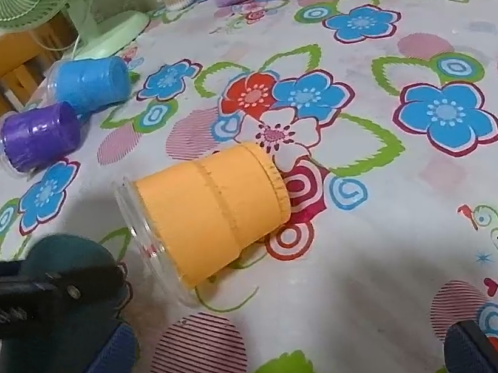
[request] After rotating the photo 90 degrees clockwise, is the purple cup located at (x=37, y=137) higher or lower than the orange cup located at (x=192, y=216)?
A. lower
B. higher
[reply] B
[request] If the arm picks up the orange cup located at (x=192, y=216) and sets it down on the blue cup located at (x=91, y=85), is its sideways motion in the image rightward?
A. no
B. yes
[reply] A
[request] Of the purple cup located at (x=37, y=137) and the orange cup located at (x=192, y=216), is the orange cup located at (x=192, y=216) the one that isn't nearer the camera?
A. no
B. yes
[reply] A
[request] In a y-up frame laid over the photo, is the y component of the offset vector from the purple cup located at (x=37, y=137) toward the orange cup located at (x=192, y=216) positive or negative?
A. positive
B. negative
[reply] B
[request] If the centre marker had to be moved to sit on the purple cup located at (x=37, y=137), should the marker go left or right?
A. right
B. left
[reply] B
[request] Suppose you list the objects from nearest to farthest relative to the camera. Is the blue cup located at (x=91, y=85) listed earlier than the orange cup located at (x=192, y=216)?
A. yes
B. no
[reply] B
